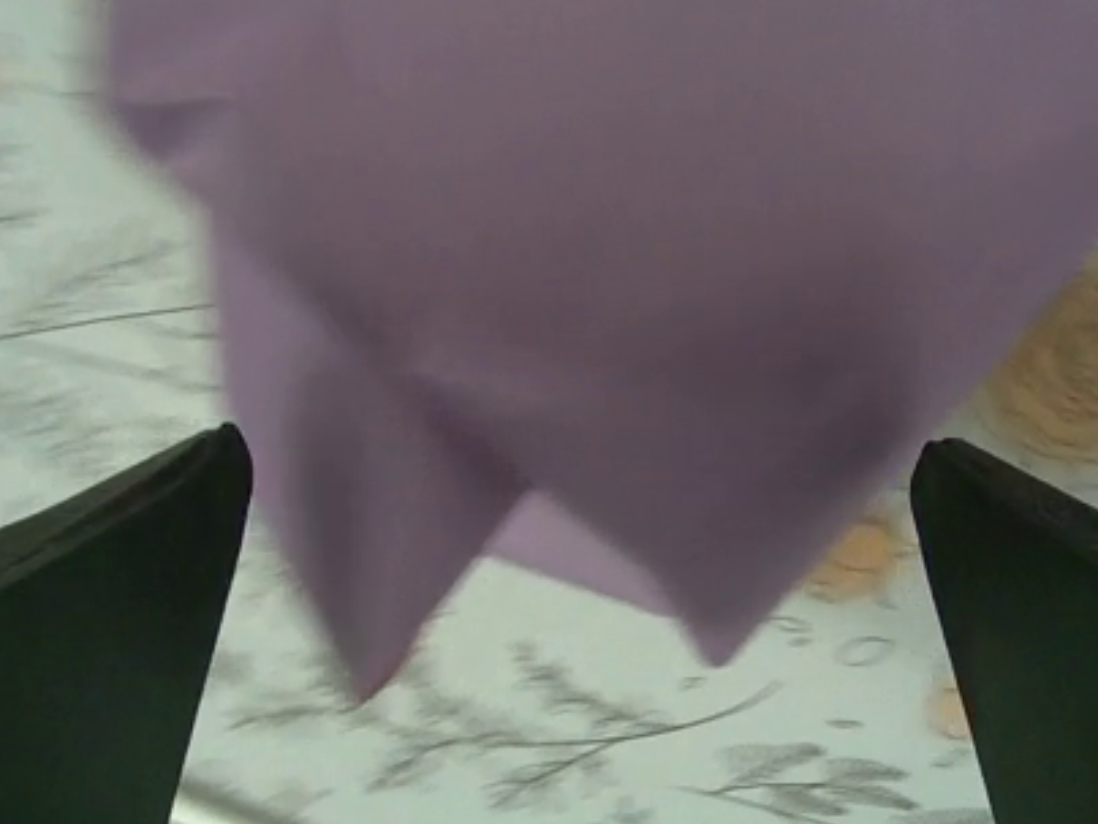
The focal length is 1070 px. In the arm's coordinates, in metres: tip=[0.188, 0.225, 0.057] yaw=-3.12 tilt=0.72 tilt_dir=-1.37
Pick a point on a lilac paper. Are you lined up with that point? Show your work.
Lilac paper: pixel (648, 69)
Spot straight below the gripper: (625, 383)
Offset right in the picture ≈ 0.003 m
Offset up in the picture ≈ 0.057 m
Picture right, in the arm's axes = (cos(yaw), sin(yaw)) = (cos(-3.12), sin(-3.12)) = (-1.000, -0.022)
Picture up, in the arm's axes = (-sin(yaw), cos(yaw)) = (0.022, -1.000)
Move = offset right · picture right + offset up · picture up = 0.003 · (-1.000, -0.022) + 0.057 · (0.022, -1.000) = (-0.002, -0.057) m
Goal = tip + move = (0.188, 0.225) + (-0.002, -0.057) = (0.186, 0.168) m
Distance to move = √((-0.002)² + (-0.057)²) = 0.057 m
Lined up (within 0.02 m)? 0.057 ≥ 0.02, so no
